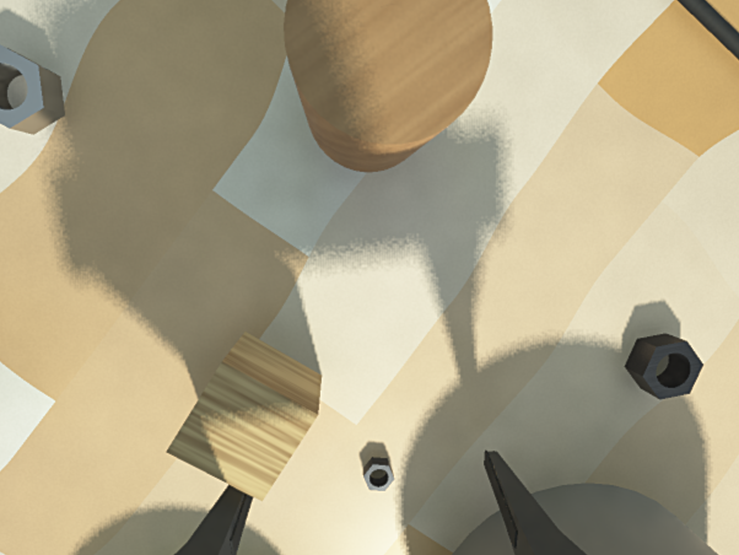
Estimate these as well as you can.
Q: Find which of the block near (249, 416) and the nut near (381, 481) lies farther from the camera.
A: The nut.
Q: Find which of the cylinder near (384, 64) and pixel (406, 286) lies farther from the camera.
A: Pixel (406, 286).
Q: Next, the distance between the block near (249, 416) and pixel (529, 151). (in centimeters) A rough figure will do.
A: Approximately 12 cm.
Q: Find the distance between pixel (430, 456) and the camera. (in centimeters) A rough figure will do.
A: Approximately 16 cm.
